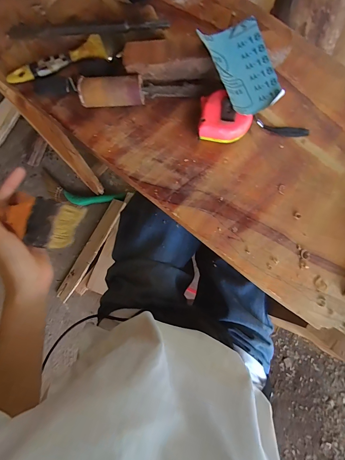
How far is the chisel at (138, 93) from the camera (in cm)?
36.3
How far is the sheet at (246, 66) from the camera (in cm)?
34.8
